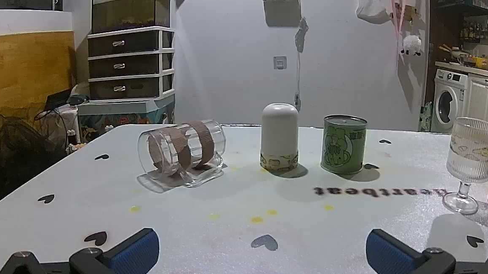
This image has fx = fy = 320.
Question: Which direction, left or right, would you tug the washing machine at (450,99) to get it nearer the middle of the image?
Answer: left

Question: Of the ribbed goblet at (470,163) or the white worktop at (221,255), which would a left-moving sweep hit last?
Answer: the white worktop

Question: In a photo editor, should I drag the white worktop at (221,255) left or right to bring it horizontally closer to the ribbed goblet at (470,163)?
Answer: right

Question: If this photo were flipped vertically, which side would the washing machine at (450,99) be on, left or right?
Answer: right

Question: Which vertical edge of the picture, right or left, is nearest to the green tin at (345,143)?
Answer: right

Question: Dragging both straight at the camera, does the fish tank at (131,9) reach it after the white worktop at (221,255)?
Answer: yes

